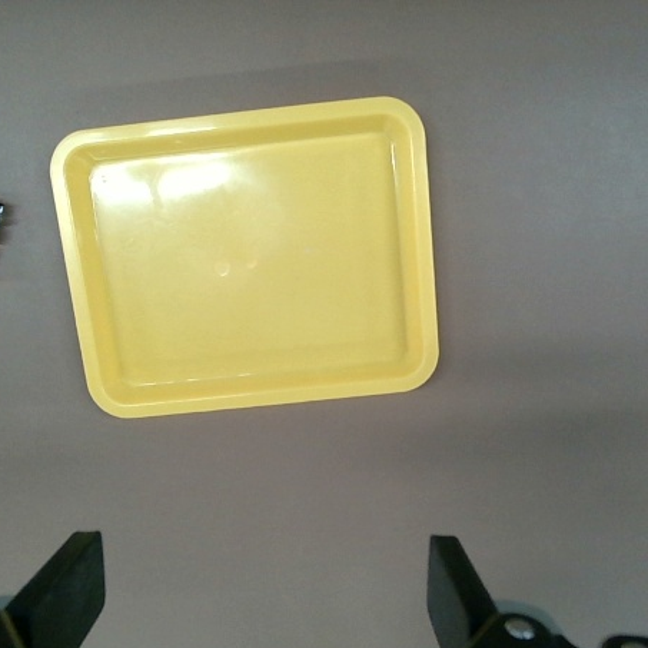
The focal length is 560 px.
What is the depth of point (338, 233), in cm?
52.8
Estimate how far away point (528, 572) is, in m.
0.59
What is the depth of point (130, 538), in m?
0.59
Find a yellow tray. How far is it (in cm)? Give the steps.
Location: (249, 249)
Edges: (69, 277), (431, 239)
Size in the image = √((431 − 69)² + (277 − 239)²) = 364 px
Real size ≈ 33.5 cm
Depth = focal length × real size ÷ size in the image = 560 × 33.5 ÷ 364 = 51.5 cm
